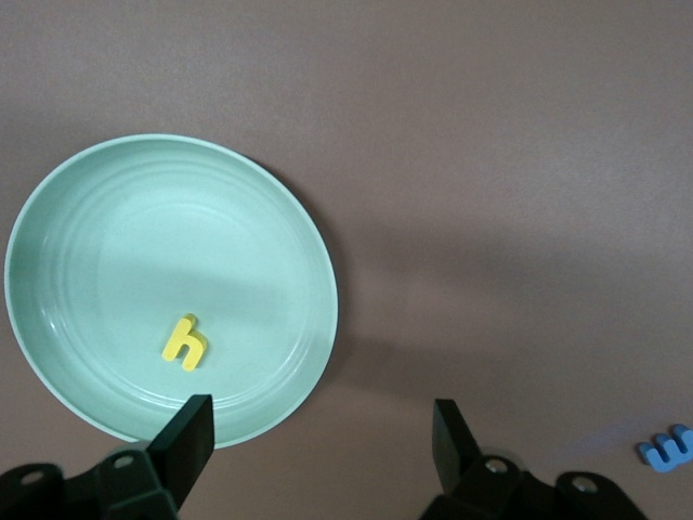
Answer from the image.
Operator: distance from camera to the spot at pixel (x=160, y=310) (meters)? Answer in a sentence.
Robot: From where the picture was taken, the spot at pixel (x=160, y=310) is about 0.276 meters away.
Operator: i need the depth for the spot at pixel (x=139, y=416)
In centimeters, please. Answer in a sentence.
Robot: In camera coordinates, the spot at pixel (x=139, y=416) has a depth of 28.1 centimeters.
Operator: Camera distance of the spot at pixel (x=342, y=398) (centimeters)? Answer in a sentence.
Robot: Along the camera's viewing axis, the spot at pixel (x=342, y=398) is 29.5 centimeters out.
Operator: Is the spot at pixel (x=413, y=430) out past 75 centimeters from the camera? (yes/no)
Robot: No.
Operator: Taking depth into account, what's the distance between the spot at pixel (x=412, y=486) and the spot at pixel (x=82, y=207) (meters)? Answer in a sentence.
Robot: The distance of the spot at pixel (x=412, y=486) from the spot at pixel (x=82, y=207) is about 0.297 meters.
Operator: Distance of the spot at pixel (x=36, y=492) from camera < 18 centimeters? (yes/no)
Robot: Yes.
